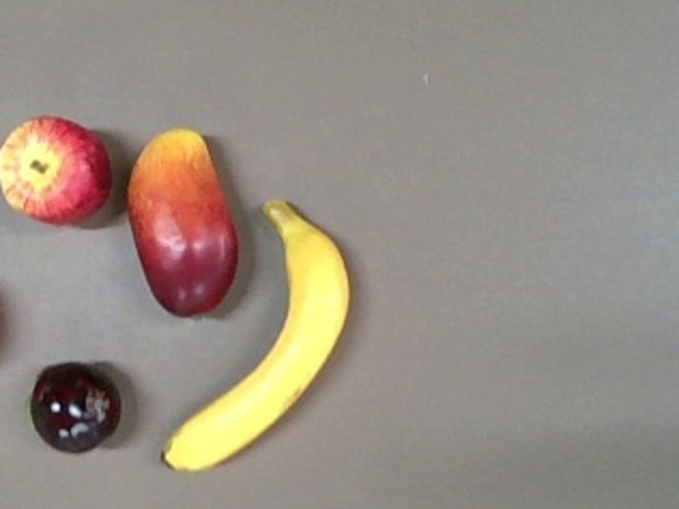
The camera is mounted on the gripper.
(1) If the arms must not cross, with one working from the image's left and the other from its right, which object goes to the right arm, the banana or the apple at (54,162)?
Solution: the banana
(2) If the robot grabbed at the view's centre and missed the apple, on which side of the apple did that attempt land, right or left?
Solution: right
